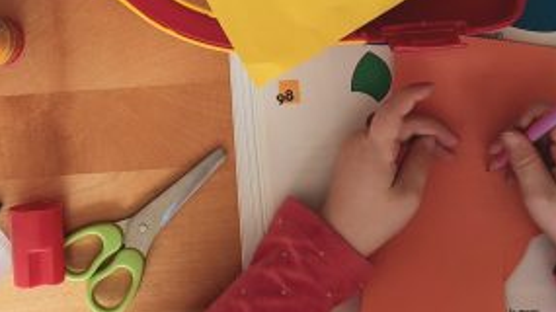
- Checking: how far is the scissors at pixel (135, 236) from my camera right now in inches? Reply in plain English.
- It's roughly 27.0 inches from the lens.
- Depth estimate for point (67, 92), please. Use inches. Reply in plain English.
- Somewhere near 27.5 inches.
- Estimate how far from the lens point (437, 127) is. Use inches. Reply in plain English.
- 26.9 inches or so.
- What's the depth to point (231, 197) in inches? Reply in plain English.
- Somewhere near 27.3 inches.
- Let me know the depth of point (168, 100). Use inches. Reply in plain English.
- The camera is 27.4 inches from point (168, 100).
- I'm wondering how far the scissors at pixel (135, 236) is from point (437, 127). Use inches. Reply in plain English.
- About 8.1 inches.
